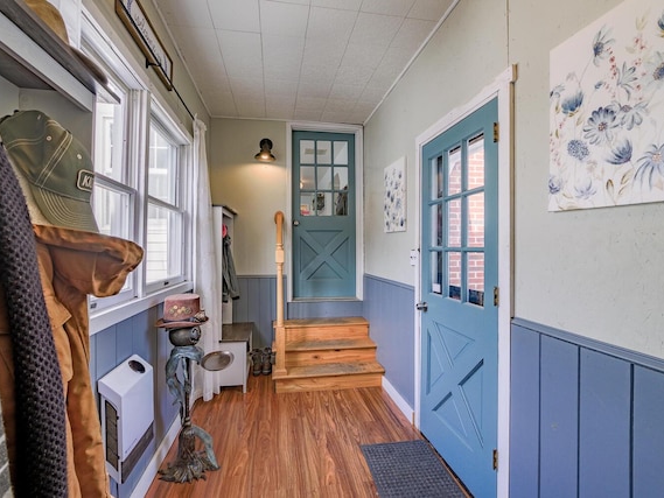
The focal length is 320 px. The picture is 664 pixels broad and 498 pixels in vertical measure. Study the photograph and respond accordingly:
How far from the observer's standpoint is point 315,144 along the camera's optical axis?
3725mm

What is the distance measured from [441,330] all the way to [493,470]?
28.2 inches

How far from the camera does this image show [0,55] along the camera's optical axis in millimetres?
555

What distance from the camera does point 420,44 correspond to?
86.1 inches

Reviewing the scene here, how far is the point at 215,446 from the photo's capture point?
6.74ft

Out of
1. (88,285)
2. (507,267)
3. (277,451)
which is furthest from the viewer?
(277,451)

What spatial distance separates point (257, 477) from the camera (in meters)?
1.77

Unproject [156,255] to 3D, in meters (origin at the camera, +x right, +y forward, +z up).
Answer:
(-1.21, 2.23, -0.05)

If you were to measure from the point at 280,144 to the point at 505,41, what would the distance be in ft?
8.31

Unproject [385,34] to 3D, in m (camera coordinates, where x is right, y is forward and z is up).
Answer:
(0.35, 2.08, 1.40)

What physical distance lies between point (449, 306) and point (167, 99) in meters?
2.23

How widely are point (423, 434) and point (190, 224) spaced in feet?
7.74

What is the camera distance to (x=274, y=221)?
11.5 feet

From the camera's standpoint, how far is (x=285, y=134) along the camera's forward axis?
3.56 metres

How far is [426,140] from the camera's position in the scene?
7.00ft

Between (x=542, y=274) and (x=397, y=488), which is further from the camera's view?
(x=397, y=488)

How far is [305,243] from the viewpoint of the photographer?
3675 mm

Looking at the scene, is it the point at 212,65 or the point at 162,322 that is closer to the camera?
the point at 162,322

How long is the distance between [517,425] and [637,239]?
889mm

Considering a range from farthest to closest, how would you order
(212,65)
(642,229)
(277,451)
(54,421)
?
(212,65) > (277,451) > (642,229) > (54,421)

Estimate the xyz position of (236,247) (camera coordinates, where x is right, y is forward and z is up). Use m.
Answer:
(-1.05, 3.50, 0.01)

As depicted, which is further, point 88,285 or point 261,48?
point 261,48

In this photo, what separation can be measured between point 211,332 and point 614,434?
2.56 metres
